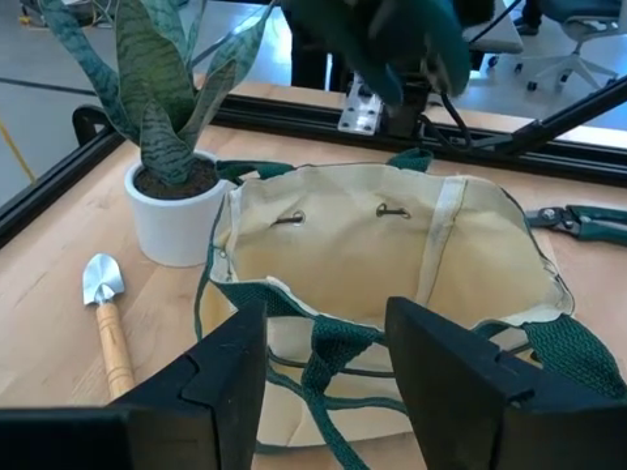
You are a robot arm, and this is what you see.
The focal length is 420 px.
Q1. From where this photo was taken, how far away is the small trowel? (Unit: cm) A rough figure will do.
A1. 33 centimeters

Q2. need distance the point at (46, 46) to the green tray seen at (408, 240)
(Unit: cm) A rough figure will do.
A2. Not in the image

Q3. Range to the point at (193, 270)? (Unit: cm) A rough figure will do.
A3. 39 centimeters

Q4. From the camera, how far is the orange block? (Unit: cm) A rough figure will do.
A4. Not visible

Q5. which one is more distant the point at (8, 276) or the point at (542, 78)
A5. The point at (542, 78)

